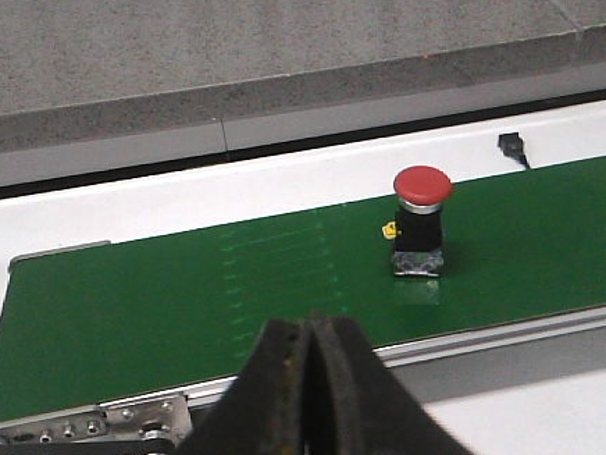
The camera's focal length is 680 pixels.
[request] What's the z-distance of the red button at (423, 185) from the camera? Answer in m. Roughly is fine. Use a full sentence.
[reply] The camera is separated from the red button at (423, 185) by 0.45 m.
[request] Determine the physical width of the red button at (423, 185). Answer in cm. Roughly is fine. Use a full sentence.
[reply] The red button at (423, 185) is roughly 4 cm across.
